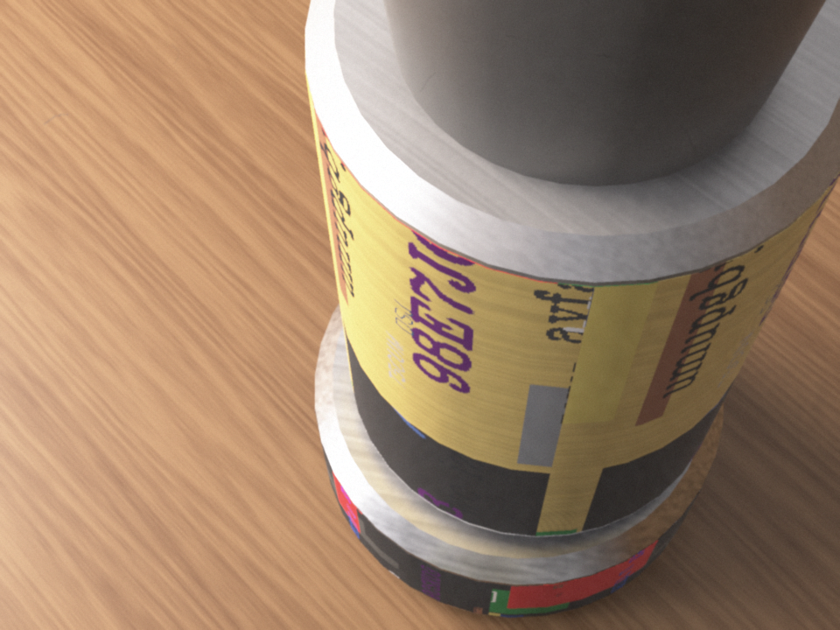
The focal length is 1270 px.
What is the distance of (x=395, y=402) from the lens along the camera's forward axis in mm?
212

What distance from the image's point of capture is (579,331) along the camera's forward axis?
0.16 metres

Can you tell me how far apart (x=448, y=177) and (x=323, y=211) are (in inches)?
6.71

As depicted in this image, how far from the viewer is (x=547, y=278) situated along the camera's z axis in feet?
0.49

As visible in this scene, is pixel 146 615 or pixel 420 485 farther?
pixel 146 615

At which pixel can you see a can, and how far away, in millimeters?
(551, 290), 153 millimeters

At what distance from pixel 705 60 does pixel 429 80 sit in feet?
0.11

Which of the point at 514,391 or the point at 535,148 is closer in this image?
the point at 535,148

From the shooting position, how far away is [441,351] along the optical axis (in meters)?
0.18

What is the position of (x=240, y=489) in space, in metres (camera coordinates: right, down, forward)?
(-0.041, 0.039, 0.287)

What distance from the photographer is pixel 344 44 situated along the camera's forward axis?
0.16 m

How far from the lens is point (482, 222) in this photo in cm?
15.1

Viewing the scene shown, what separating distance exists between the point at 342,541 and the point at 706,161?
155 mm

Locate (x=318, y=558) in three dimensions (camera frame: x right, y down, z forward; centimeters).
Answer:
(-2.2, 5.4, 28.0)

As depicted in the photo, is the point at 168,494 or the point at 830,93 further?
the point at 168,494

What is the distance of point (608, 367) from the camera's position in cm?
17.2

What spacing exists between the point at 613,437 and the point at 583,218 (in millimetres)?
57

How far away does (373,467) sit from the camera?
0.25 m
